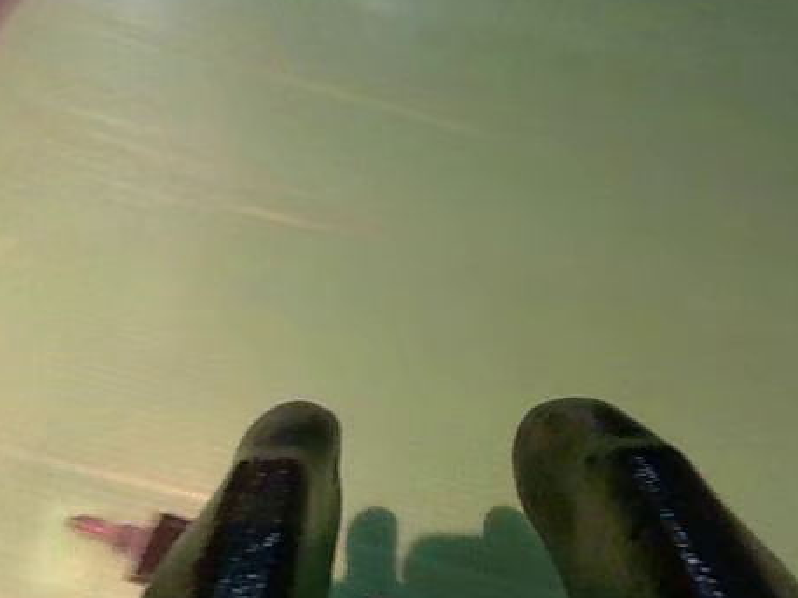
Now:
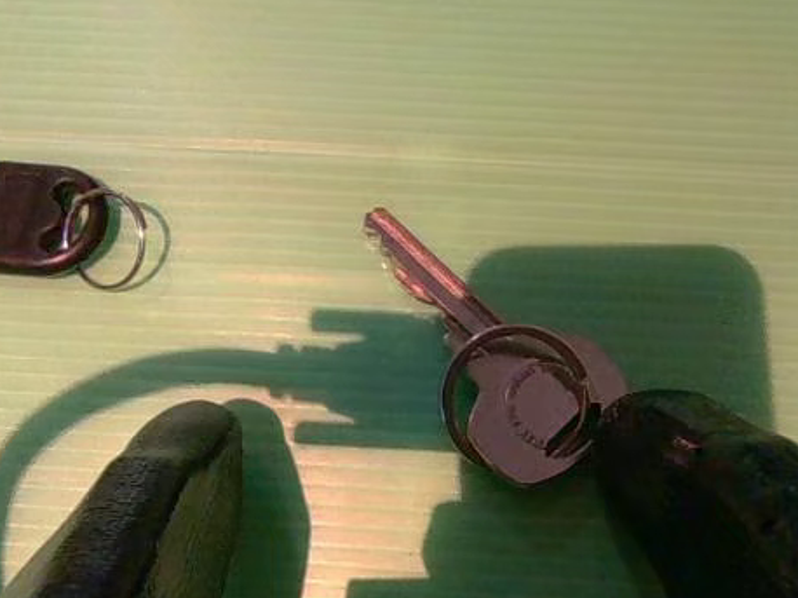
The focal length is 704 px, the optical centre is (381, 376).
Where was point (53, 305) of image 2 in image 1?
hidden
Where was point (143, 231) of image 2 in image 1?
hidden
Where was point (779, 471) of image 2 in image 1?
on the gripper
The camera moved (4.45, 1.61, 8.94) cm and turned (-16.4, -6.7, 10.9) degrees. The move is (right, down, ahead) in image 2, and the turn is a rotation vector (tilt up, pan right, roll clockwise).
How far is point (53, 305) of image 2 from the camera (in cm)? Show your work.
Match in image 1: hidden, so can't triangulate
Depth: about 12.0 cm
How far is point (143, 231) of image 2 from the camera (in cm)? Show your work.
Match in image 1: hidden, so can't triangulate
Depth: about 12.3 cm
